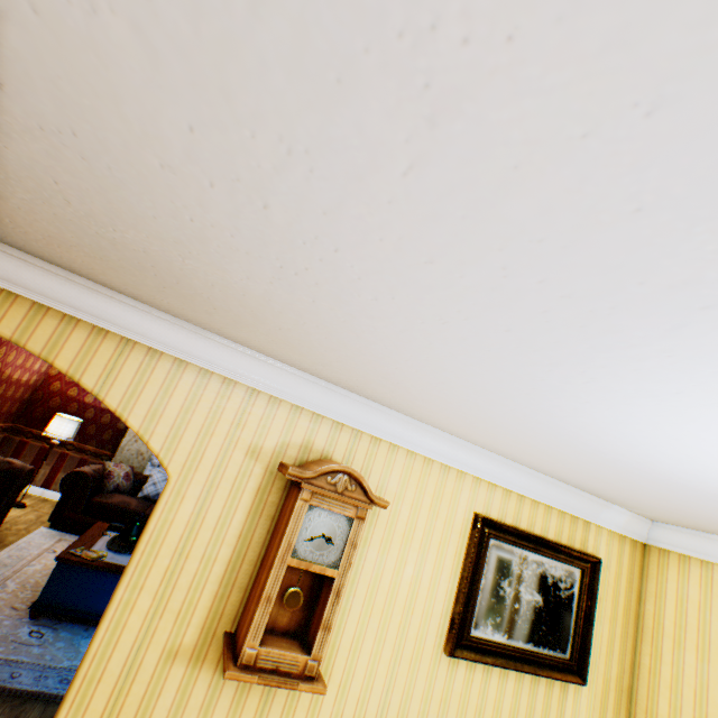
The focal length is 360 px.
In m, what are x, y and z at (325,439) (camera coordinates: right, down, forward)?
(-0.24, 0.57, 2.56)

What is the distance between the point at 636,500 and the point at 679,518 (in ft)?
1.56

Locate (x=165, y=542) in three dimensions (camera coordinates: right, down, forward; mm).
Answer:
(-1141, 1082, 2117)

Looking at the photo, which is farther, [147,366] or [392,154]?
[147,366]

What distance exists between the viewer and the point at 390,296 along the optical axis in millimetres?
1069

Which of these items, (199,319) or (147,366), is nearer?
(199,319)

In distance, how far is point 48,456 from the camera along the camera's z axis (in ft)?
23.7

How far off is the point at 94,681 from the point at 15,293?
2165mm

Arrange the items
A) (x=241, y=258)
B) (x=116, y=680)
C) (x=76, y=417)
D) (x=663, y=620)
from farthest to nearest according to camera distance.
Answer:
(x=76, y=417), (x=663, y=620), (x=116, y=680), (x=241, y=258)

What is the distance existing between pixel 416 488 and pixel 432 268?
88.9 inches

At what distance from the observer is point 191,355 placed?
229 centimetres

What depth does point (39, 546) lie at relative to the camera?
5.64m

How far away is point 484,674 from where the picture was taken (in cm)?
271

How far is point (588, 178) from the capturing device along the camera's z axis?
534mm

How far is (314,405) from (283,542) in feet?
2.87

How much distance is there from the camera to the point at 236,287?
4.66 feet

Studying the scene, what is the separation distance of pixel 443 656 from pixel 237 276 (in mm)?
2988

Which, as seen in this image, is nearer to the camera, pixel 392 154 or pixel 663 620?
pixel 392 154

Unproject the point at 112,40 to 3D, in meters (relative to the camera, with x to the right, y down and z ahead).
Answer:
(-0.40, -0.52, 0.58)

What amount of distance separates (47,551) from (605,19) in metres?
8.02

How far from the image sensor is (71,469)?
811 centimetres

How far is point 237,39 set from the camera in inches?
20.3

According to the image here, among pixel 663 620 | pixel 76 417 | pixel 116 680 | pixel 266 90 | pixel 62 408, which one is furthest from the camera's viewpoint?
pixel 62 408
